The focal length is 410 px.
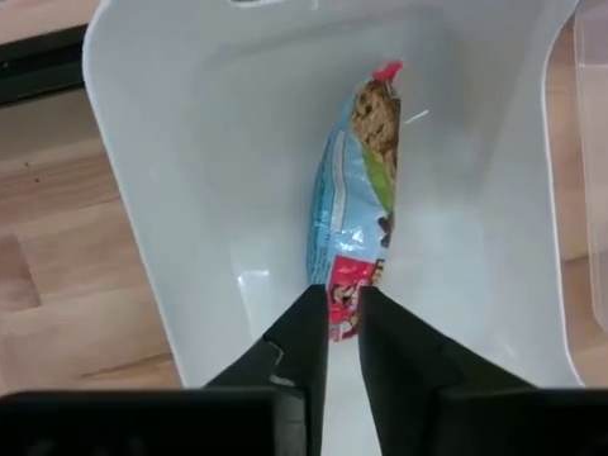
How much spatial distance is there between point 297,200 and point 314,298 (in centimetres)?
10.0

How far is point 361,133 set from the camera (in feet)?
0.527

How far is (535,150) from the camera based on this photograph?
0.639ft

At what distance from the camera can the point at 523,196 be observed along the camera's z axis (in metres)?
0.199

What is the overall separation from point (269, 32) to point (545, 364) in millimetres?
215

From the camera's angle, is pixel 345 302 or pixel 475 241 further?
pixel 475 241

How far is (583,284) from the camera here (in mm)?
209

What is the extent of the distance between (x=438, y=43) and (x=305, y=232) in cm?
10.2

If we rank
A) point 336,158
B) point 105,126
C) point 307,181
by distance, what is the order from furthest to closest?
point 307,181 > point 336,158 > point 105,126

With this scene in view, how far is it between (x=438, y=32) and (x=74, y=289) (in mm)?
212

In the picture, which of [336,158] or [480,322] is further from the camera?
[480,322]

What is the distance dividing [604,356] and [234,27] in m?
0.248

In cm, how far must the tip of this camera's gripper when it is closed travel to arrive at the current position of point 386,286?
9.9

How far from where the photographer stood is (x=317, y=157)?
0.188 meters

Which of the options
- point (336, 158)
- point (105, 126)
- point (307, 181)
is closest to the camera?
point (105, 126)

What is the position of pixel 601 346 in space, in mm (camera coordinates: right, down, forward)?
(159, 63, 216)

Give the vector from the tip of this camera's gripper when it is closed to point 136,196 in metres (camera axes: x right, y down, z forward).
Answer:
(-0.060, -0.029, 0.013)

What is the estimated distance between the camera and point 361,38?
175 mm

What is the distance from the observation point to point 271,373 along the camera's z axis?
6.2cm

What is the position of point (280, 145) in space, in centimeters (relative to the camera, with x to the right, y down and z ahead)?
(-1.1, -3.8, 18.7)

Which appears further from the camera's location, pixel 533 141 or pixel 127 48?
pixel 533 141

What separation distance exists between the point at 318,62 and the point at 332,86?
0.038ft

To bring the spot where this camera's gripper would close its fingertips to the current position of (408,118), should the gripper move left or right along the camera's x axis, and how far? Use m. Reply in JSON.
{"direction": "right", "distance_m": 0.037}

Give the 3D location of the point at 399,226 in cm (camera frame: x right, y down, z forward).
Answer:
(4.6, -0.1, 19.7)

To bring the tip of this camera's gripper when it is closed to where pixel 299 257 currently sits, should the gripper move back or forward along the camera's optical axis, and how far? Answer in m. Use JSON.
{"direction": "forward", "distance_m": 0.089}

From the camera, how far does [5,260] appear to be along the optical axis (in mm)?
203

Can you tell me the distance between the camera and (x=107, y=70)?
0.368ft
